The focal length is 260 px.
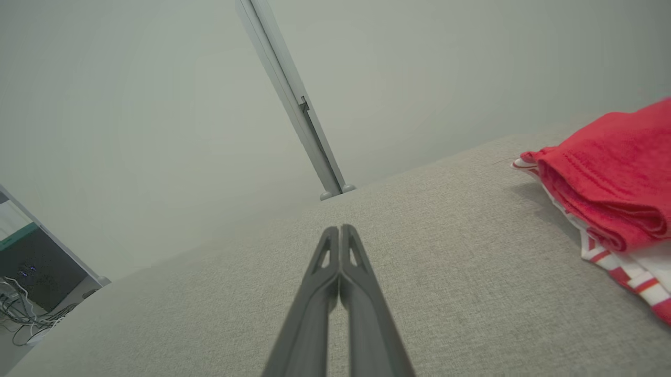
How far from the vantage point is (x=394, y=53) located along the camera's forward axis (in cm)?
59.0

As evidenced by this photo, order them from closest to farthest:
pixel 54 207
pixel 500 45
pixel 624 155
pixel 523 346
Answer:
pixel 523 346 → pixel 624 155 → pixel 500 45 → pixel 54 207

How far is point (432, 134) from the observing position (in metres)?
0.672

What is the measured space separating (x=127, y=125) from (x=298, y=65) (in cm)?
50.2

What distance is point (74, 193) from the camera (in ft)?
2.624

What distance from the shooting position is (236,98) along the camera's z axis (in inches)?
25.77

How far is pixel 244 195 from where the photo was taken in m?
0.783

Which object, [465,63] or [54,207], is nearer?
[465,63]

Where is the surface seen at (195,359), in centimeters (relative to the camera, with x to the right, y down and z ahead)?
(-12.8, 13.9, 23.3)

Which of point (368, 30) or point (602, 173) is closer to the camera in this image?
point (602, 173)

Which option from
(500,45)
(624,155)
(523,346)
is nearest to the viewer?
(523,346)

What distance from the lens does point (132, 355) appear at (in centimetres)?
27.7

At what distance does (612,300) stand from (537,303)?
0.129ft

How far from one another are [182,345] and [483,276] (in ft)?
0.937

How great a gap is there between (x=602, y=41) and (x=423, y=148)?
458mm

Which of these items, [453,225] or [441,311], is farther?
[453,225]

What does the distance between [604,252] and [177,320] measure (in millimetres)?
398

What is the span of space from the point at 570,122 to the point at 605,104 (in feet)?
1.545

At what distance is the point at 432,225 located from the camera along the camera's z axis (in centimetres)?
25.8

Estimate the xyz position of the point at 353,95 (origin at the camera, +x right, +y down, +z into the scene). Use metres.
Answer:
(0.044, -0.279, 0.637)

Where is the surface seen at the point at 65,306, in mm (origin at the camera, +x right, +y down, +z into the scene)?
(-1580, 575, 1439)

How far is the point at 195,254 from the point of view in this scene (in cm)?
46.9

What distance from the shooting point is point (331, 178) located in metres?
0.751
